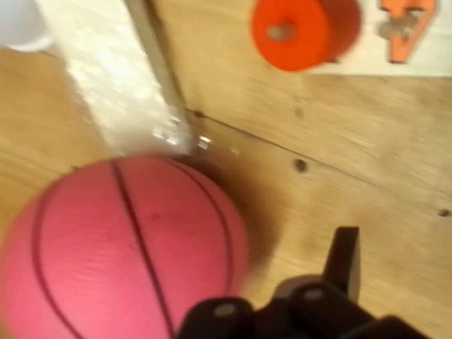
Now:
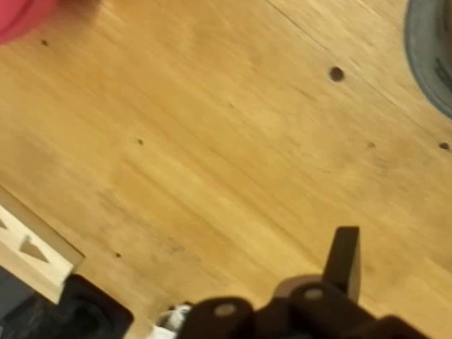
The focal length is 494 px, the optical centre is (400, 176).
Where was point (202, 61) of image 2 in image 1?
[398, 290]
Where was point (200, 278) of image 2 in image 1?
out of view
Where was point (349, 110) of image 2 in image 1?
out of view
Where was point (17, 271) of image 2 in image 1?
out of view
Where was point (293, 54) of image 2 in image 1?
out of view
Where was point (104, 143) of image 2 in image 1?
out of view
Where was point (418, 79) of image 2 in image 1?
out of view
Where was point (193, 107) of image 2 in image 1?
hidden
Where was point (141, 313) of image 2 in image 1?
out of view
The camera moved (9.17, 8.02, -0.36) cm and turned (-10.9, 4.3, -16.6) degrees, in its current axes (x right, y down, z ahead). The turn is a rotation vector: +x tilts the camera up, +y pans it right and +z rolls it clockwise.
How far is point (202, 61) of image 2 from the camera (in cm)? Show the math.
Match in image 1: (398, 290)
Lens distortion: small
With the camera's turn undone = (398, 290) rotated by (10.9, -4.3, 16.6) degrees = (343, 185)
Shift in x = 343 − 202 = 141 px
Pixels from centre = 343 − 400 = -57 px
Depth = (focal length × move right − pixels from centre × move ahead) ÷ shift = (494 × 9.17 − (-57) × (-0.36)) ÷ 141 = (4529.98 − 20.52) ÷ 141 = 4509.46 ÷ 141 = 32.0 cm
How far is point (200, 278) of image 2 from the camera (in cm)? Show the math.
Match in image 1: out of view, so can't triangulate
Depth ≈ 43.7 cm
